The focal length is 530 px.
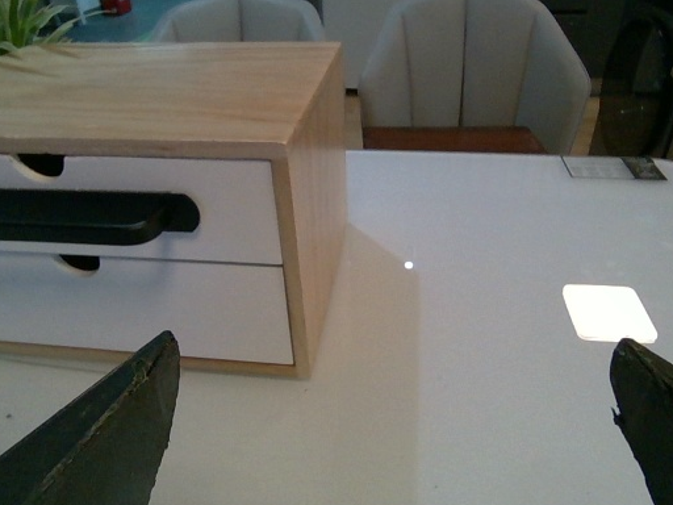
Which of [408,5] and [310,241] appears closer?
[310,241]

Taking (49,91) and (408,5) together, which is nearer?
(49,91)

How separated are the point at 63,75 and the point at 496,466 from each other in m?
0.49

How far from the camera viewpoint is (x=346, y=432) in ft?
1.35

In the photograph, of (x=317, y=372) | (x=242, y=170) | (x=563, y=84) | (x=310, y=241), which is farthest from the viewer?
(x=563, y=84)

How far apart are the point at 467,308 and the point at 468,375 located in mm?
90

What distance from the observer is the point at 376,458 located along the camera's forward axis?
395mm

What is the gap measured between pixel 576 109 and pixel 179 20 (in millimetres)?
896

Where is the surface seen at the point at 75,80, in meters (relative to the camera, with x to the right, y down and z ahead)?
(-0.228, -0.150, 0.457)

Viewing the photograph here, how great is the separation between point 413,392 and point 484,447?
7.1cm

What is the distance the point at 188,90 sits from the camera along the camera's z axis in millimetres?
415

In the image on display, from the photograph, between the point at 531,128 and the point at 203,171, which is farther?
the point at 531,128

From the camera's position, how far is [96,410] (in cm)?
7.7

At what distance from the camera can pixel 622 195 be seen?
71.2cm

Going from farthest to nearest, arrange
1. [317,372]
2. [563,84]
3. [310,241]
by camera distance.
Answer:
[563,84] > [317,372] > [310,241]

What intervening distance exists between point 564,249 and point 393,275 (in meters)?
0.21

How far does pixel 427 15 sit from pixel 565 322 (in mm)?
857

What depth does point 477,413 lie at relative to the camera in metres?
0.42

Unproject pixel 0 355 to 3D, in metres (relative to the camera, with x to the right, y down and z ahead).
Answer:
(-0.303, 0.093, 0.479)

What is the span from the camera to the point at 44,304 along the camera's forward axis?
1.400ft

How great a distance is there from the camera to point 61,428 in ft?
0.24

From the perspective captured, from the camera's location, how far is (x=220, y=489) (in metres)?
0.38

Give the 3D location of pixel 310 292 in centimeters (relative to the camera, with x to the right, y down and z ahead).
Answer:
(-2.0, 3.2, 41.9)
